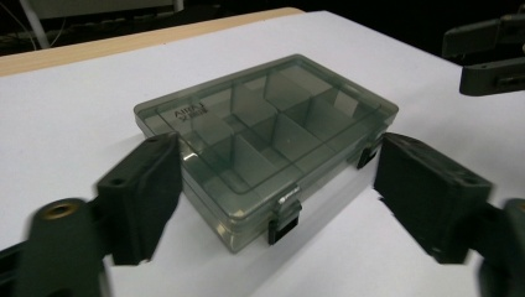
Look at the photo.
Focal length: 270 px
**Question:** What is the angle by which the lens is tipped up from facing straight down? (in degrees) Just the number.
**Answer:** 46

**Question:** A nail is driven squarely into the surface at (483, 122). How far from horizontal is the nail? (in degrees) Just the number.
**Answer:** 90

